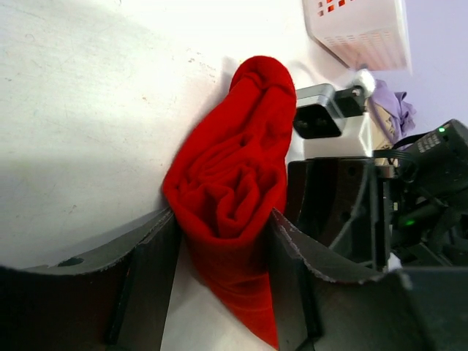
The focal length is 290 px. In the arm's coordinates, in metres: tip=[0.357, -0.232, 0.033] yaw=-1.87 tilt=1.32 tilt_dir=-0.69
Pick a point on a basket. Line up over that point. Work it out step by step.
Basket: at (364, 32)
Going straight down, the gripper lands at: (221, 211)
Error right in the picture: about 0.198 m
Error up in the picture: about 0.225 m
Picture right, in the arm's axes = (cos(yaw), sin(yaw)) = (cos(-1.87), sin(-1.87)) = (-0.295, -0.956)
Picture up, in the arm's axes = (-sin(yaw), cos(yaw)) = (0.956, -0.295)
Move = error right * picture right + error up * picture up = 0.198 * (-0.295, -0.956) + 0.225 * (0.956, -0.295) = (0.157, -0.256) m
Goal = tip + move = (0.357, -0.232) + (0.157, -0.256) = (0.514, -0.488) m
Length of the move = sqrt(0.157^2 + (-0.256)^2) = 0.300 m
Already lined up (within 0.02 m)? 0.300 >= 0.02, so no
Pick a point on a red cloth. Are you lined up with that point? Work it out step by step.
Red cloth: at (224, 182)
Going straight down, the gripper lands at: (221, 211)
Error right in the picture: about -0.004 m
Error up in the picture: about 0.014 m
Picture right, in the arm's axes = (cos(yaw), sin(yaw)) = (cos(-1.87), sin(-1.87)) = (-0.295, -0.956)
Picture up, in the arm's axes = (-sin(yaw), cos(yaw)) = (0.956, -0.295)
Move = error right * picture right + error up * picture up = -0.004 * (-0.295, -0.956) + 0.014 * (0.956, -0.295) = (0.015, 0.000) m
Goal = tip + move = (0.357, -0.232) + (0.015, 0.000) = (0.372, -0.232) m
Length of the move = sqrt(0.015^2 + 0.000^2) = 0.015 m
Lined up (within 0.02 m)? 0.015 < 0.02, so yes
